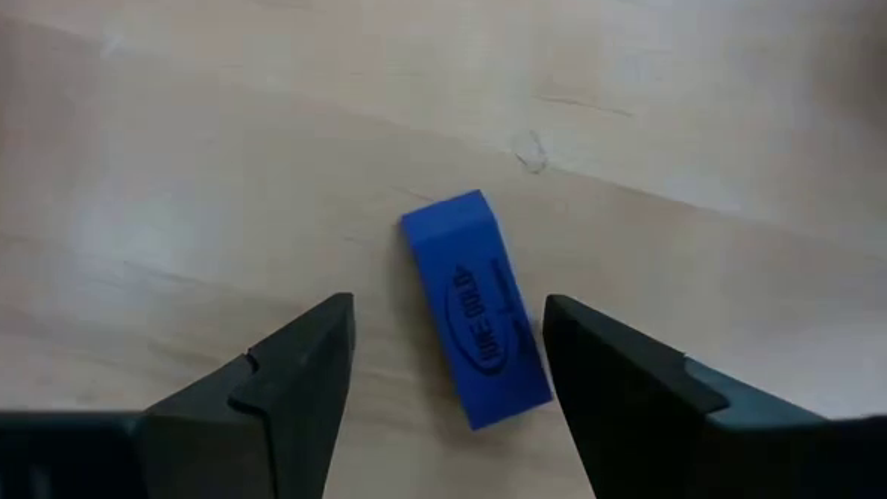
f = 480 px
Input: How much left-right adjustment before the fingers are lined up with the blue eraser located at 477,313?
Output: right 4 millimeters
